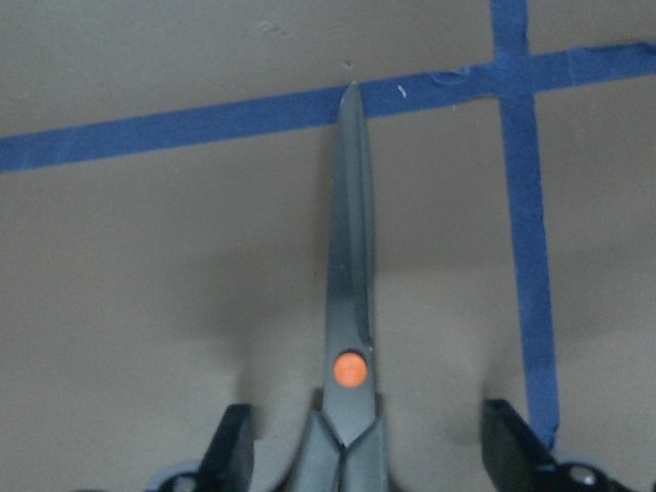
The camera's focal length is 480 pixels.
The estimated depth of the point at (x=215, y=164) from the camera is 138 mm.
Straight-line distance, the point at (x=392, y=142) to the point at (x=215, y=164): 51 mm.
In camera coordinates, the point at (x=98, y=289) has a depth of 145 mm.
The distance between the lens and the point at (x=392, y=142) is 137 mm.
